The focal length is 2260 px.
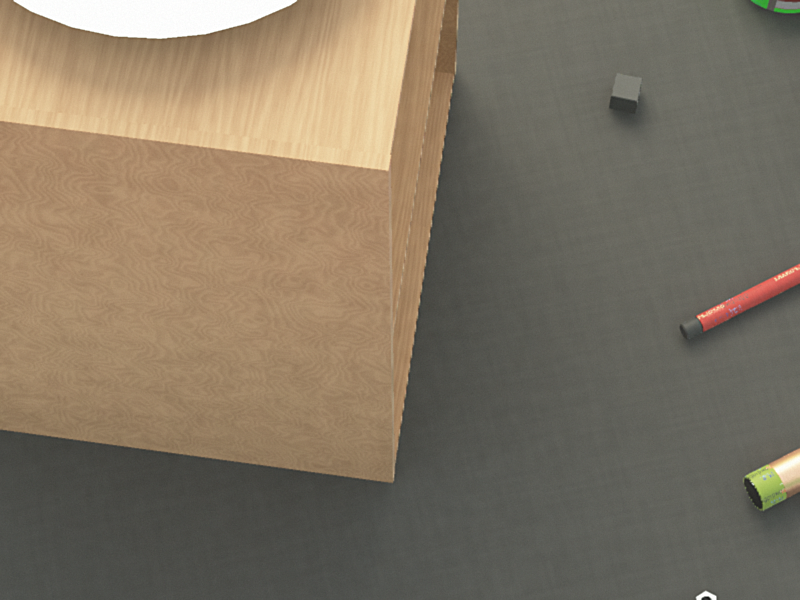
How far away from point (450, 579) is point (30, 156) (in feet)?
1.66

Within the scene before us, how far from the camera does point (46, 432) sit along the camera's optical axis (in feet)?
5.11

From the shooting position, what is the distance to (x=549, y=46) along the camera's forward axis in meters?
1.68

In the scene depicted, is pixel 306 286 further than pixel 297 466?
No

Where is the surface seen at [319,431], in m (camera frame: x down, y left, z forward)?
(0.086, 0.052, 1.475)

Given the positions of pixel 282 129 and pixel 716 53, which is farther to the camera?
pixel 716 53

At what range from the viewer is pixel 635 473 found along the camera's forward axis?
155.2 cm

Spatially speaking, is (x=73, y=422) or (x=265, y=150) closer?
(x=265, y=150)

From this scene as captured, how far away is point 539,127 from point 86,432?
0.40 meters

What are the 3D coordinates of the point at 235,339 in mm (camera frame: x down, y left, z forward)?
(23, 98, 1346)

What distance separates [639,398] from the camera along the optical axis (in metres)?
1.57

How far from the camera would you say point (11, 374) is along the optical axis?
4.788ft

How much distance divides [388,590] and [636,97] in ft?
1.33

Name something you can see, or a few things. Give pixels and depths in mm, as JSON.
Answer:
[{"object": "cube", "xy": [625, 93], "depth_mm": 1646}]

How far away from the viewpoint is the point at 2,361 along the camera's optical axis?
56.66 inches

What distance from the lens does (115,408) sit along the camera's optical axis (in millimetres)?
1491

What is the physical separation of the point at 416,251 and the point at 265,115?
0.50 meters

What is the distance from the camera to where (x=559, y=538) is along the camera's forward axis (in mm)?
1534
